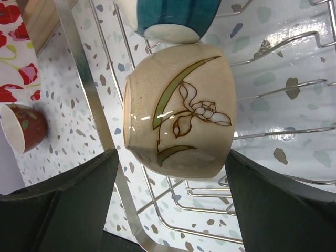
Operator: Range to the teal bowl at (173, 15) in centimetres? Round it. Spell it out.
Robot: thirteen centimetres
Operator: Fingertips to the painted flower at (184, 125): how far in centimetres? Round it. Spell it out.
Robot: four centimetres
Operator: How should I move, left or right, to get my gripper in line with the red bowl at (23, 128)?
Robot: left
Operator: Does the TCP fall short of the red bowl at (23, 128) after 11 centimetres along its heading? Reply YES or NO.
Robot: YES
